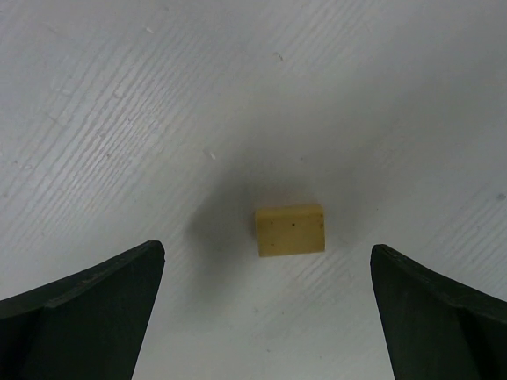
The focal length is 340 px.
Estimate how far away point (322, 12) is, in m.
0.144
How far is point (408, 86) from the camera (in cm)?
15.5
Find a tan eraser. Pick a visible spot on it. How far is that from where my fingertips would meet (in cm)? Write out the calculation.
Where the fingertips would meet: at (264, 250), depth: about 14.9 cm
Tan eraser: at (290, 230), depth: about 16.0 cm
Forward = object depth - fingertip depth = 16.0 - 14.9 = 1.1 cm
Right of the fingertips: about 1.2 cm
Down from the fingertips: about -0.8 cm
Distance = sqrt(forward^2 + right^2 + down^2) = sqrt(1.1^2 + 1.2^2 + (-0.8)^2) = 1.8 cm
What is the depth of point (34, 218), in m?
0.162
